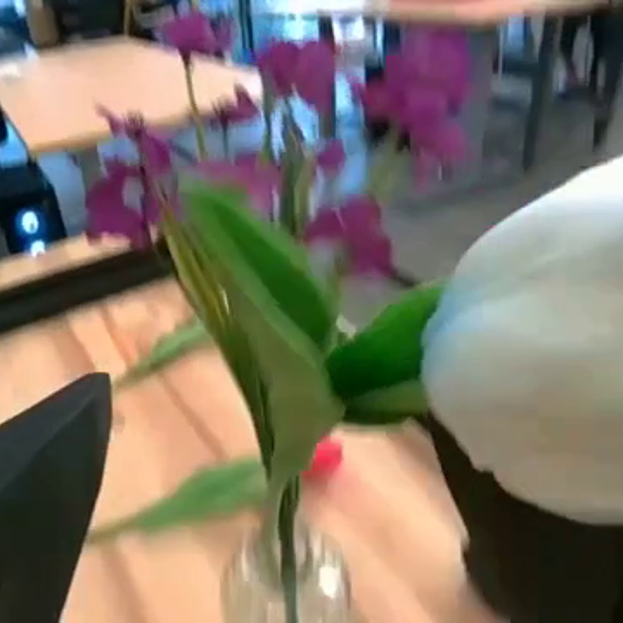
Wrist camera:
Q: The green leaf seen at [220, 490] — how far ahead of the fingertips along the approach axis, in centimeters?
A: about 21.3 centimeters
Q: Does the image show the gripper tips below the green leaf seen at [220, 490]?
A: no
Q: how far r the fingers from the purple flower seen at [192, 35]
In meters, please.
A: about 0.150 meters
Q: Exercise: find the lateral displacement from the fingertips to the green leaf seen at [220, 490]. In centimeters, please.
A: left by 1.7 centimeters
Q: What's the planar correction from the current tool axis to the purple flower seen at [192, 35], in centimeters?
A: left by 2.4 centimeters, up by 7.6 centimeters
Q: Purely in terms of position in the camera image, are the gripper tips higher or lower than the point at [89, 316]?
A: lower
